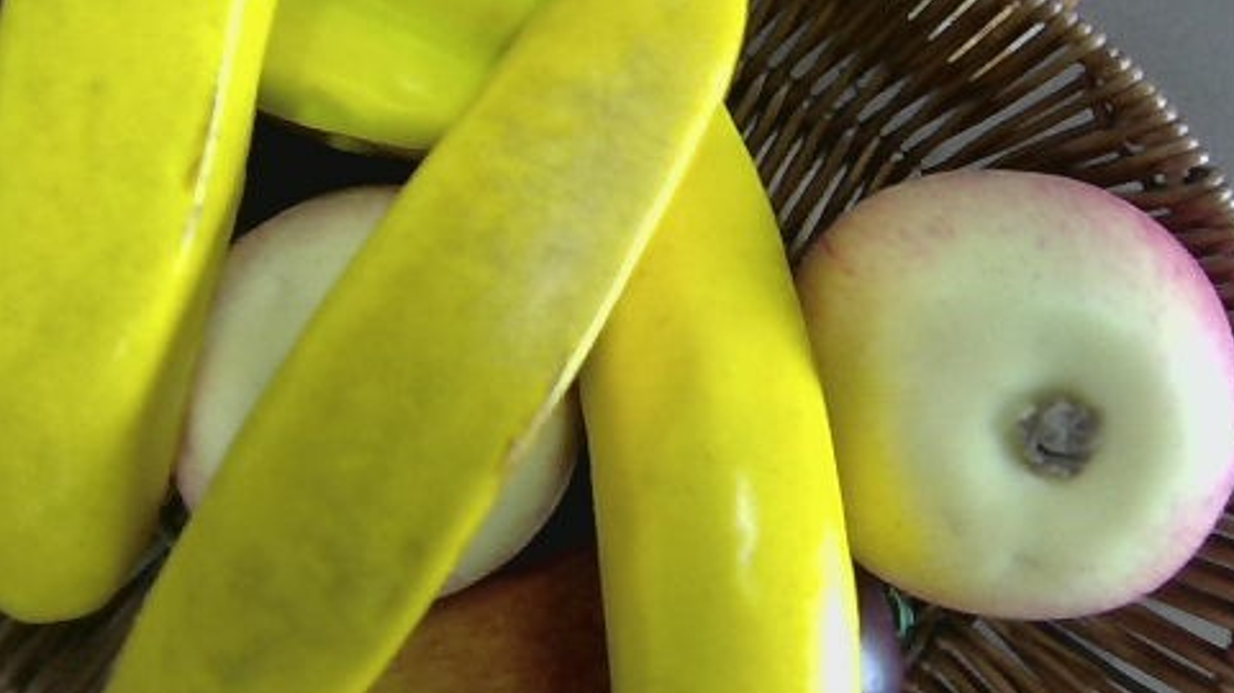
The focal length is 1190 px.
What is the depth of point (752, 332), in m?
0.197
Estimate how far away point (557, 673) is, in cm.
22.0
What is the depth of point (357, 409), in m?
0.172
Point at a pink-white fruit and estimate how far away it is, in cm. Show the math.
Position in the image: (1030, 363)
Edge pixels: (988, 169), (1078, 614)
Apparent size = √((1078 - 988)² + (614 - 169)²) = 454 px
Real size ≈ 7.7 cm
Depth = focal length × real size / apparent size = 1190 × 7.7 / 454 = 20.2 cm
